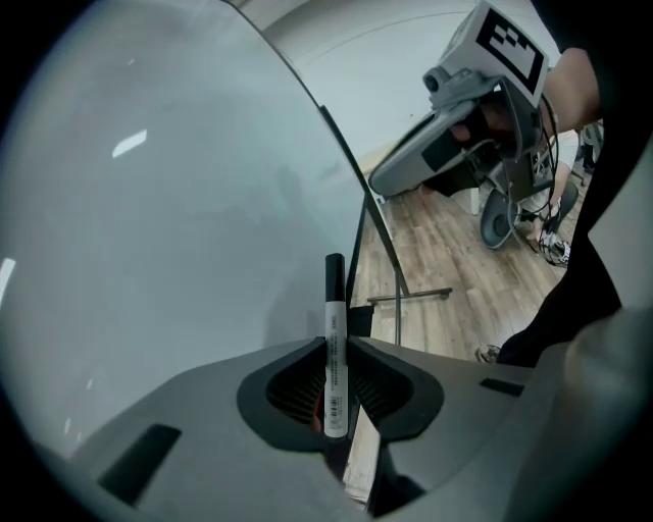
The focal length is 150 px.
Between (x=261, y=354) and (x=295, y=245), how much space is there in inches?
4.75

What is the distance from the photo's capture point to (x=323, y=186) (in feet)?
0.853

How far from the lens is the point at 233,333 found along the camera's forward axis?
9.6 centimetres

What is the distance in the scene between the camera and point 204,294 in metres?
0.086

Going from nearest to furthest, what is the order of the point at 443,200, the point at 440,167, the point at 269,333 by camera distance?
the point at 440,167 → the point at 269,333 → the point at 443,200

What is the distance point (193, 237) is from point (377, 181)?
14.9cm

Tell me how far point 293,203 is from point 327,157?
0.658 feet

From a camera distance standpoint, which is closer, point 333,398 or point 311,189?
point 333,398

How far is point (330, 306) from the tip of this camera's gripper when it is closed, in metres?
0.022

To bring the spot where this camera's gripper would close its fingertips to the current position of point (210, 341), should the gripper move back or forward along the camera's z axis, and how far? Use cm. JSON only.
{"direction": "back", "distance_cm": 2.8}

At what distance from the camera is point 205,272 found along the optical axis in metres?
0.090

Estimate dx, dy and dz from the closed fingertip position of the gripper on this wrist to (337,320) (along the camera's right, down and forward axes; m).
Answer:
(-0.003, -0.009, 0.003)

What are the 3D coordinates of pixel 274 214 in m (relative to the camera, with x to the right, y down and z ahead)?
(-0.059, -0.050, 0.154)

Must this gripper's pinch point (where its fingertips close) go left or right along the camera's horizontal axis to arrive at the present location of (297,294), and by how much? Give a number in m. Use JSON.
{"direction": "left", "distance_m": 0.043}

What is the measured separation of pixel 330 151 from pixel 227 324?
39.5 cm

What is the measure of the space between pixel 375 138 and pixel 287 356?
92.10 inches

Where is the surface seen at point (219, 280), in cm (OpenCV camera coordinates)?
(-8.0, 1.4, 9.8)

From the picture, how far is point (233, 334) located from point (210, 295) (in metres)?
0.033

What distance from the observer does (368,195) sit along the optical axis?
0.539 metres

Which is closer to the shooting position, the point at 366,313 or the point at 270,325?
the point at 270,325

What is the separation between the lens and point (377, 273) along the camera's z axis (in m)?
1.328

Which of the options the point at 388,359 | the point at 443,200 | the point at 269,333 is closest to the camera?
the point at 388,359

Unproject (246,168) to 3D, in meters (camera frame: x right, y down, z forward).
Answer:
(-0.084, -0.094, 0.130)

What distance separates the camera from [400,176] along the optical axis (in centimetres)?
10.9

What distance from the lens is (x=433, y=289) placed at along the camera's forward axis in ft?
3.119

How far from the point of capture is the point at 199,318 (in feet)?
0.262

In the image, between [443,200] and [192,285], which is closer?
[192,285]
